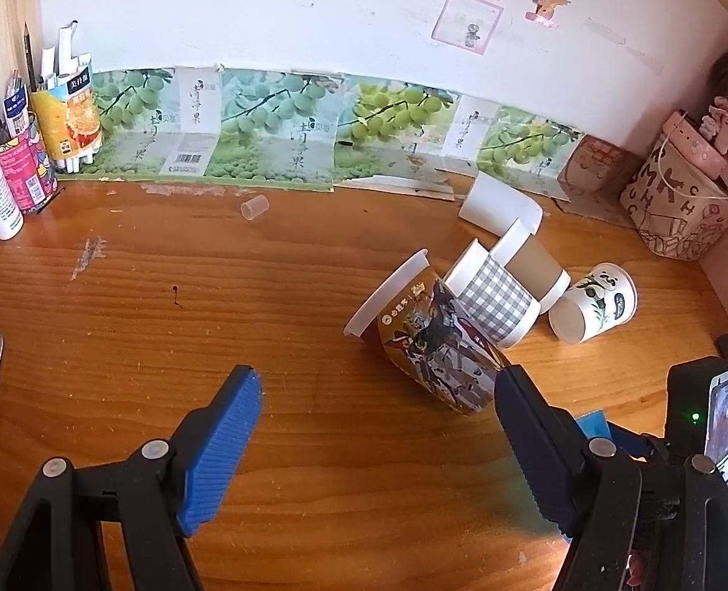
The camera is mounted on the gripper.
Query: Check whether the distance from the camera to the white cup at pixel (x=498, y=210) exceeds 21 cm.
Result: yes
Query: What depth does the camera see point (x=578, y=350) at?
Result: 35.3 cm
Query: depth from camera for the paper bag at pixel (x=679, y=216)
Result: 44.3 cm
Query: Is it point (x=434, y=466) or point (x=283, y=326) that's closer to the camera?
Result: point (x=434, y=466)
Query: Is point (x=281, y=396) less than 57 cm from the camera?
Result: yes
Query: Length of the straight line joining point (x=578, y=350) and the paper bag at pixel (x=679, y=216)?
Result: 33.8 cm
